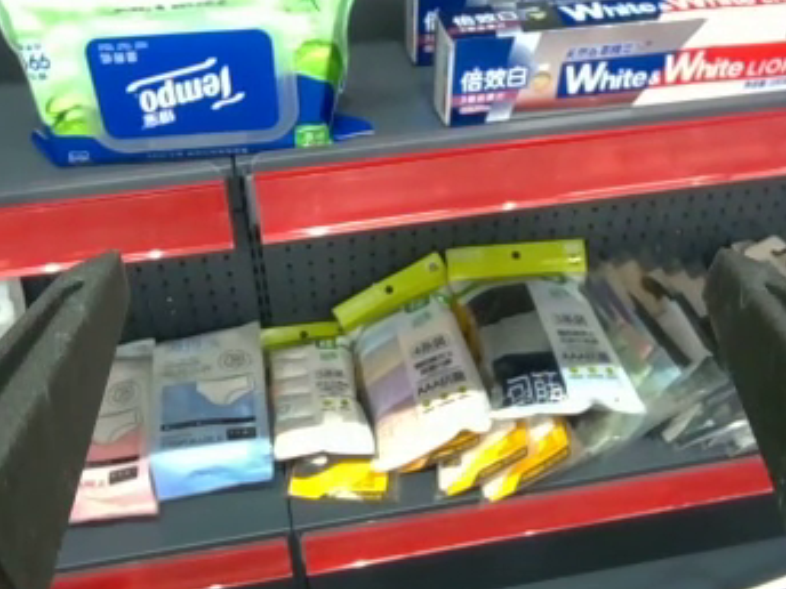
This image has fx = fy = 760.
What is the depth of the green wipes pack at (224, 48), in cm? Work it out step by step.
Real span ≈ 17.1 cm
Opposite edges: (19, 57), (345, 43)
Span in pixels = √((345 - 19)² + (57 - 43)²) = 326 px
Depth = focal length × real span / span in pixels = 760 × 17.1 / 326 = 39.9 cm
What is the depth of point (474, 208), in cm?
44.5
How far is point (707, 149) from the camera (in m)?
0.46
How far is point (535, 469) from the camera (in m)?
0.71
